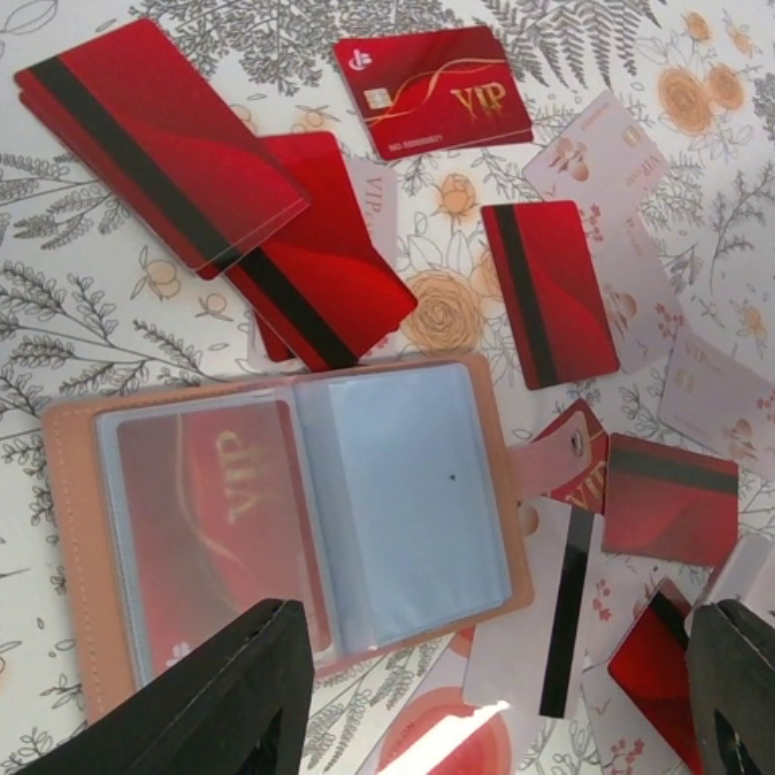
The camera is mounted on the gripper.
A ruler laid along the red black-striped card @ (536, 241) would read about 8.4 centimetres.
